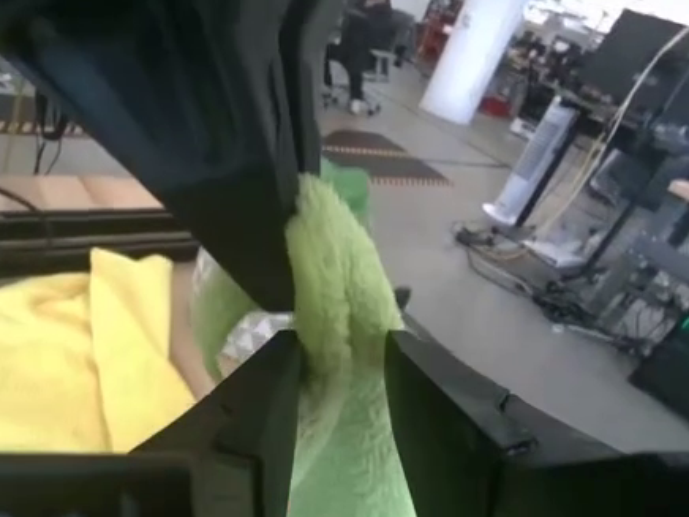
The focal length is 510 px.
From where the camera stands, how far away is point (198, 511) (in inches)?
1.43

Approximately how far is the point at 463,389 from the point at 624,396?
8.924 ft

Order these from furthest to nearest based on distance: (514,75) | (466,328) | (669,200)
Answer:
(514,75) > (669,200) > (466,328)

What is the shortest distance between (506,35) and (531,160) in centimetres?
241.2

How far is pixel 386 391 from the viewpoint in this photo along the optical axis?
4.42 inches

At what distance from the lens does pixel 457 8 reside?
18.536 feet

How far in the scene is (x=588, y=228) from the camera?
3483 mm

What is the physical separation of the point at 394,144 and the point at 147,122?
4847 mm

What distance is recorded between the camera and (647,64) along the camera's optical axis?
2.782 m

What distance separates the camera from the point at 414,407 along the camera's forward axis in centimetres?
8.7

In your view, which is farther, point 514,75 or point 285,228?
point 514,75

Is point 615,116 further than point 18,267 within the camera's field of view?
Yes

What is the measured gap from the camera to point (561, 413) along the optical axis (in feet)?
6.956

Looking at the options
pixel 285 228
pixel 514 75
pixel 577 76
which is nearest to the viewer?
pixel 285 228

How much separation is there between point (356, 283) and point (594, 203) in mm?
3698

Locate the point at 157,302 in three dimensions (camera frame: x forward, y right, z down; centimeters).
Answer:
(40.3, -15.1, 3.6)

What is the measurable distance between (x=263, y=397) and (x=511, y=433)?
0.108 feet

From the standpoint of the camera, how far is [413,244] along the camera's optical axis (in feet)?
10.049

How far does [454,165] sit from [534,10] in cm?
162.3

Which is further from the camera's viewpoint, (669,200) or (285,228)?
(669,200)

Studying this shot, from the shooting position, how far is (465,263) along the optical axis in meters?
3.100

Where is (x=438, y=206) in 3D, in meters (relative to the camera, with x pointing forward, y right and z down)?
(3.794, 0.667, -0.376)

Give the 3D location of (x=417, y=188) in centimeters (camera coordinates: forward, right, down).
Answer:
(395.7, 54.3, -52.4)
